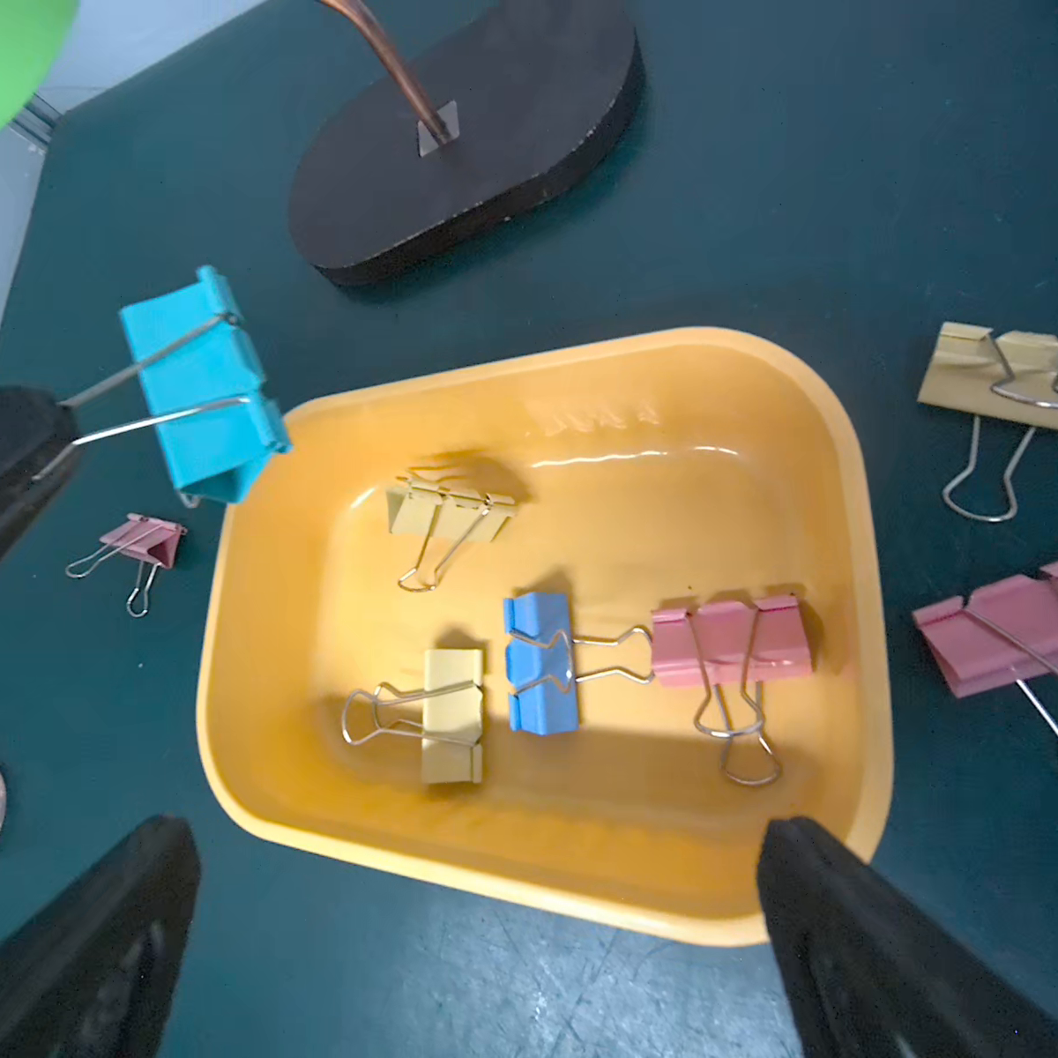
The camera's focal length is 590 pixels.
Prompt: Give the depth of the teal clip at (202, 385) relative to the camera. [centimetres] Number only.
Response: 13.8

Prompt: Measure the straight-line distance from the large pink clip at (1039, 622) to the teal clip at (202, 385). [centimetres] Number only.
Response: 24.8

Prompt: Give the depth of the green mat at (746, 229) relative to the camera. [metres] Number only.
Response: 0.268

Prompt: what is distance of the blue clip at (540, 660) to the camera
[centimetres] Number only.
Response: 24.4

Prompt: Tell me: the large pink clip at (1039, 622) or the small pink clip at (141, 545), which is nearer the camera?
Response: large pink clip

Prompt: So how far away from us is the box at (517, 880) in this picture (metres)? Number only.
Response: 0.181

